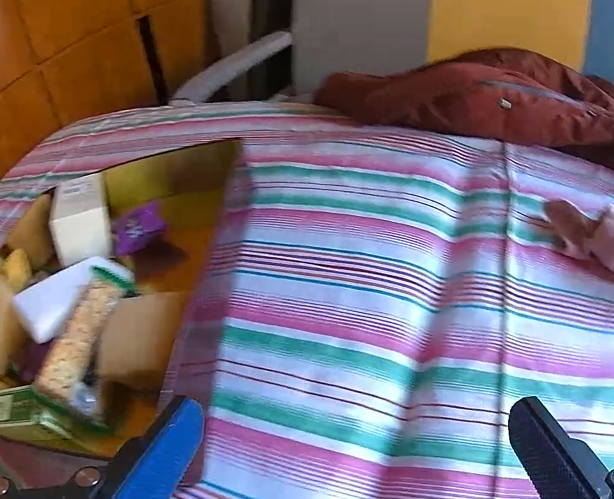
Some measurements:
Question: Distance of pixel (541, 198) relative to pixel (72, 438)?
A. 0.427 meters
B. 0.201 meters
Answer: A. 0.427 meters

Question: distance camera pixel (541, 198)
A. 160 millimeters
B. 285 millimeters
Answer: B. 285 millimeters

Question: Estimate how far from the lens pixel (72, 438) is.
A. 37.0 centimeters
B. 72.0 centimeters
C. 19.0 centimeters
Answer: C. 19.0 centimeters

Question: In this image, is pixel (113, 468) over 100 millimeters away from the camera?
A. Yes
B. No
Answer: B. No

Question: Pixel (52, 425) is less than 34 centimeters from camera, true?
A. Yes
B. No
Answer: A. Yes

